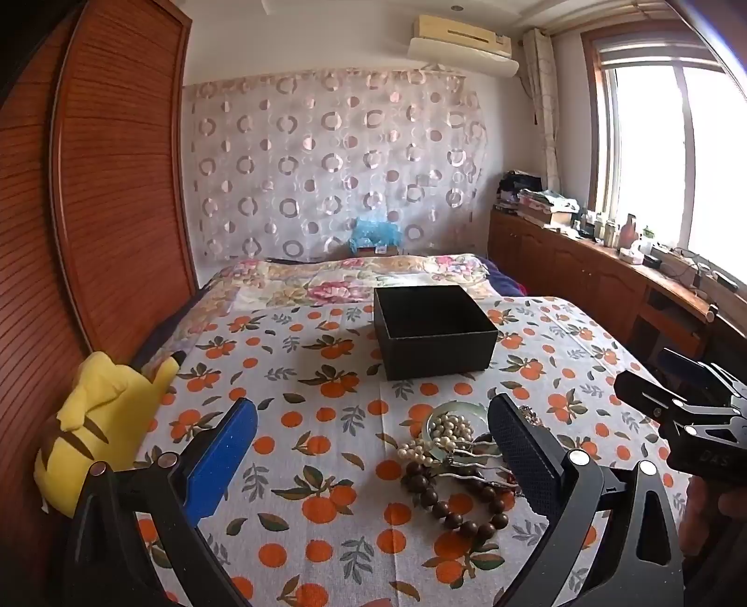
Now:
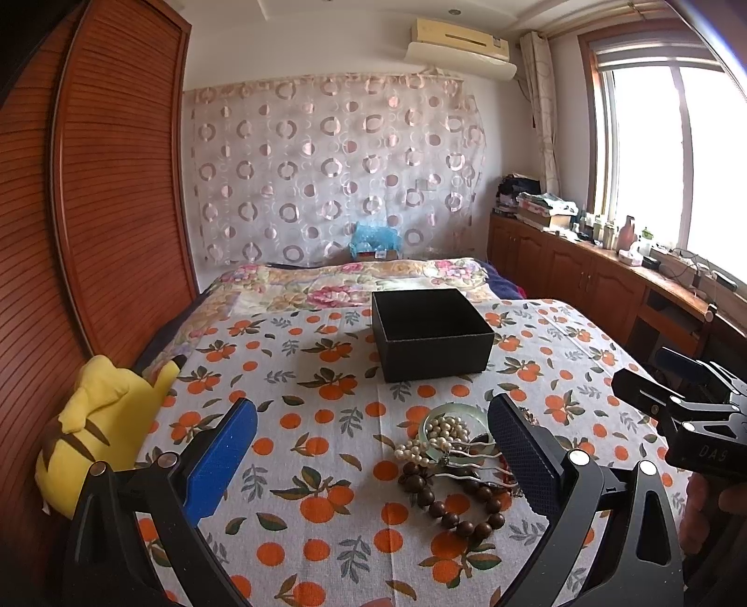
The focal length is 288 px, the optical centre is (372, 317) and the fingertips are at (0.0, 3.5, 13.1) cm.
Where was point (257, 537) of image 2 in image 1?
[258, 538]
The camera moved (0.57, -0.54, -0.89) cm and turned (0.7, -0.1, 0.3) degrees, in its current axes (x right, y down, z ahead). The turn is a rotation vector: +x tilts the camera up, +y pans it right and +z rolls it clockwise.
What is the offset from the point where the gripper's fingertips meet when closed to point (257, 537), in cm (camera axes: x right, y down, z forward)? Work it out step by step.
Match in image 1: (258, 538)
Lens distortion: too large to triangulate
Depth ≈ 15.6 cm
Right of the camera ≈ -8.7 cm
Down from the camera ≈ 16.6 cm
Offset = (right, down, depth) - fingertips = (-8.7, 16.6, 15.6) - (0.0, 3.5, 13.1) = (-8.7, 13.1, 2.5) cm
Would the fingertips close on that exact spot? no
